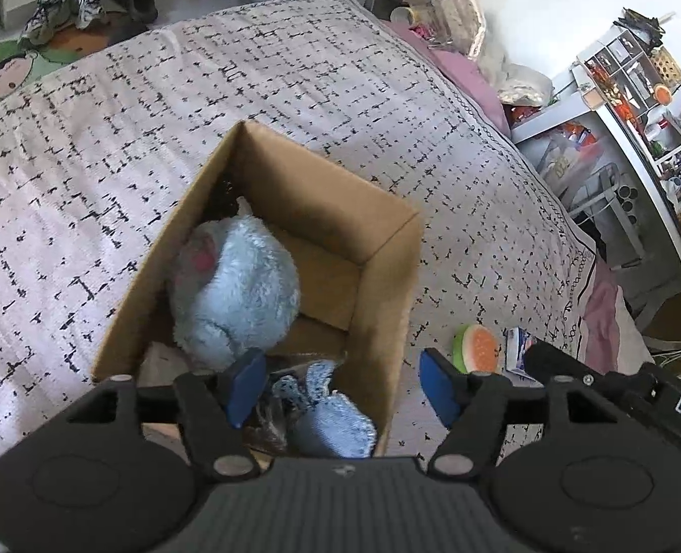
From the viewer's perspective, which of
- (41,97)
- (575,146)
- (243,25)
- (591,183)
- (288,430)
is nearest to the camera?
(288,430)

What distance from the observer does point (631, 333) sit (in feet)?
2.277

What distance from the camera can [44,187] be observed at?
0.738 feet

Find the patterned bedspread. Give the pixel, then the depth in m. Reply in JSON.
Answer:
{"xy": [96, 131], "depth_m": 0.264}

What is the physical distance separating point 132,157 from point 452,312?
1.128 ft

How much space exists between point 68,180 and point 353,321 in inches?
10.46

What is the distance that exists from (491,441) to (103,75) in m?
0.408

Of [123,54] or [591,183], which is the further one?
[591,183]

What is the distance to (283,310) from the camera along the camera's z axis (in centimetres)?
22.8

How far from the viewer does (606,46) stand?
0.636m

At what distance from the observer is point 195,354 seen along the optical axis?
0.203 m

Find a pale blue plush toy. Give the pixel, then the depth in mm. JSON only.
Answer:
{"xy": [234, 285], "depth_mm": 205}

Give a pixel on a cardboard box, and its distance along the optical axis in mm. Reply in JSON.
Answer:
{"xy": [383, 252], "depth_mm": 302}

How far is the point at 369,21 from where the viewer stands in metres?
0.578

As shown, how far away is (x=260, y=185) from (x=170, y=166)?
92 mm

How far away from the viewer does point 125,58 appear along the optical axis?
11.63 inches

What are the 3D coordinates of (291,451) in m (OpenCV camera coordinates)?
(-0.027, 0.098, 0.193)

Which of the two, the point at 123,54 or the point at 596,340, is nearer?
the point at 123,54

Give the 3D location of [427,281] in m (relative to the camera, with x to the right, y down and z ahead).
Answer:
(0.088, 0.005, 0.378)

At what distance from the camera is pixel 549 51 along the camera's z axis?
833mm
